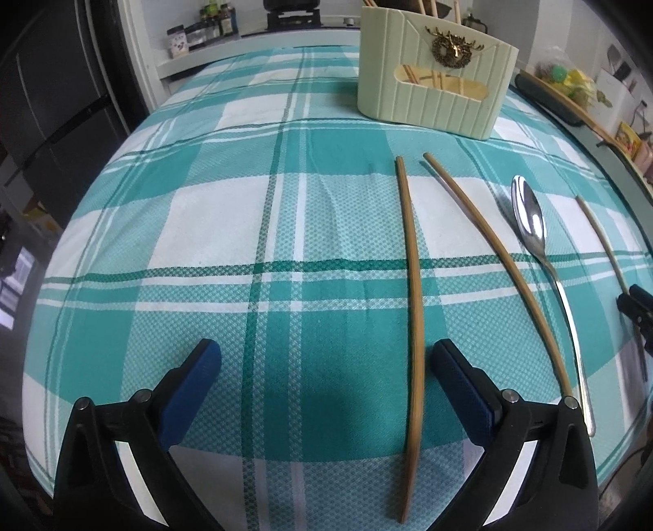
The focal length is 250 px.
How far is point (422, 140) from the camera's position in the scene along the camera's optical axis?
0.197 metres

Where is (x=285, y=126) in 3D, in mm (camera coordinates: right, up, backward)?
(-37, 138, -212)

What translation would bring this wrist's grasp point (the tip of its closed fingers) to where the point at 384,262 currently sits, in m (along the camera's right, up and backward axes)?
(0.032, 0.039, -0.001)

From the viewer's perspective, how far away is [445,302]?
0.389ft

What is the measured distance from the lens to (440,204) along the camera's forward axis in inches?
6.06

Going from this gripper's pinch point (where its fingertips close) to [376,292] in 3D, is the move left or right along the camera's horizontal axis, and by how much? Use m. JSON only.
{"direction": "right", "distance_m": 0.026}

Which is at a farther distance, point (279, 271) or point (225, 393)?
point (279, 271)

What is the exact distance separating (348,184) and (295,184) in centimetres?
3.6

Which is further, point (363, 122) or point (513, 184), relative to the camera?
point (363, 122)

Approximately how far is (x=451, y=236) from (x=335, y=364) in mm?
102

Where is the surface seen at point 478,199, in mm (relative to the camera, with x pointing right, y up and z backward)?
(115, 53, -158)

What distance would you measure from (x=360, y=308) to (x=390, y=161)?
124 mm

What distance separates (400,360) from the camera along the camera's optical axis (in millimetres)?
105

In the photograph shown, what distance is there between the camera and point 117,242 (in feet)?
0.477

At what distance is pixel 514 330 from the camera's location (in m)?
0.107

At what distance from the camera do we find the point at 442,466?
76 mm

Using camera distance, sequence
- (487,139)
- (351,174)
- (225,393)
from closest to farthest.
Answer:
(225,393) → (351,174) → (487,139)

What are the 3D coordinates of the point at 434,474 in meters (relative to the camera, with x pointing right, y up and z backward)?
(0.048, -0.089, -0.075)

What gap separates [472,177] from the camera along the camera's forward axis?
0.172 m

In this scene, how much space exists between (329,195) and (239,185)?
67 millimetres

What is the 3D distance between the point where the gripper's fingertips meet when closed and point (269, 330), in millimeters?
31

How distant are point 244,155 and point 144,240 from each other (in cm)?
10.6

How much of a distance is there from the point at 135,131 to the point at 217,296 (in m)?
0.351

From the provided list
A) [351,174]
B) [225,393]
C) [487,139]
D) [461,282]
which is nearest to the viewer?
[225,393]

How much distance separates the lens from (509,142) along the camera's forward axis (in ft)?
0.718

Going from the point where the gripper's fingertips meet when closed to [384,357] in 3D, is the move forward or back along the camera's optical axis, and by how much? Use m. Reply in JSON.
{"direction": "back", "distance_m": 0.025}
